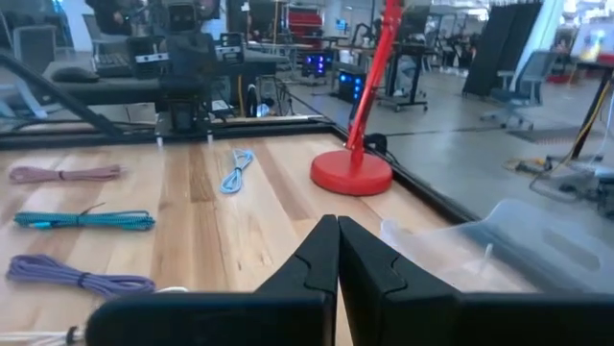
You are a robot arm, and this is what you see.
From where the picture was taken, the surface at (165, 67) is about 50.8cm away.
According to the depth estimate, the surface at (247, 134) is 74.5cm from the camera.
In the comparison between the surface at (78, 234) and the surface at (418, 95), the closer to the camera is the surface at (78, 234).
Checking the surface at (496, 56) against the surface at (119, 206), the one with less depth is the surface at (119, 206).
